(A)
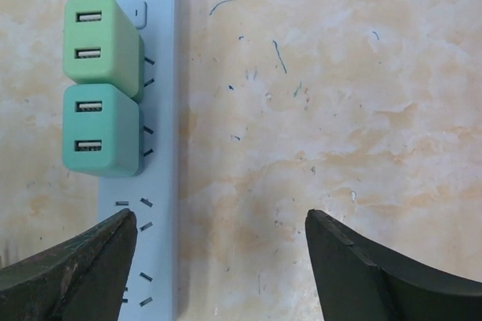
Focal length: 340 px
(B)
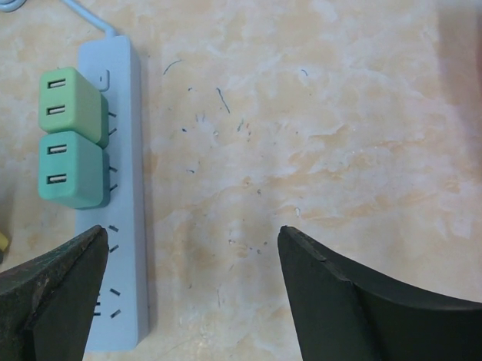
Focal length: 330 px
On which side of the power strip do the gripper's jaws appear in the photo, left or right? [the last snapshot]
Right.
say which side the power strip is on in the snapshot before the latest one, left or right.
Left.
